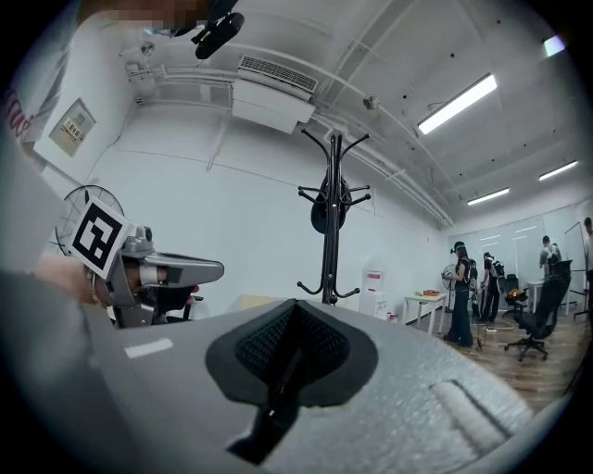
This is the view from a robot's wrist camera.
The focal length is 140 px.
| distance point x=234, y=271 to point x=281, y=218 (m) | 0.76 |
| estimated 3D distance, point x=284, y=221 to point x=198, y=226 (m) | 0.93 |
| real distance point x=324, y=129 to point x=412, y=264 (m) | 3.12 |
